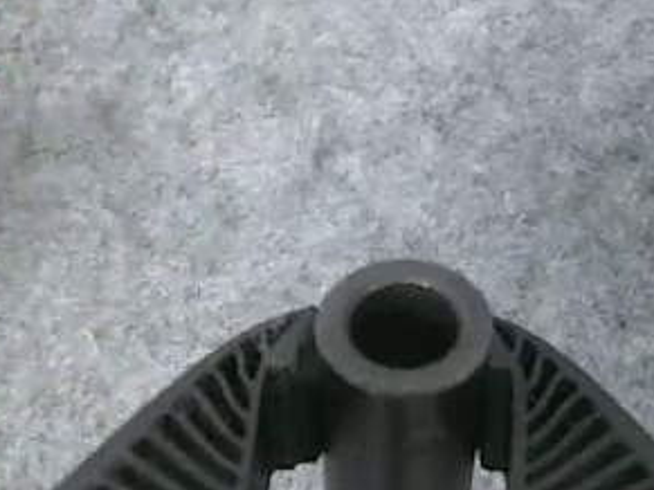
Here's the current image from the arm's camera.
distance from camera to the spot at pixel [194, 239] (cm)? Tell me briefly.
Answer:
Approximately 25.6 cm.
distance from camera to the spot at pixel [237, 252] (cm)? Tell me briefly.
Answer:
Approximately 25.1 cm.
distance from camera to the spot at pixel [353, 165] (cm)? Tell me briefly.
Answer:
Approximately 24.6 cm.
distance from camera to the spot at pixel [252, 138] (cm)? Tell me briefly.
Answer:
Approximately 25.8 cm.
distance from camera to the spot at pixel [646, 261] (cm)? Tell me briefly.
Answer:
Approximately 21.4 cm.
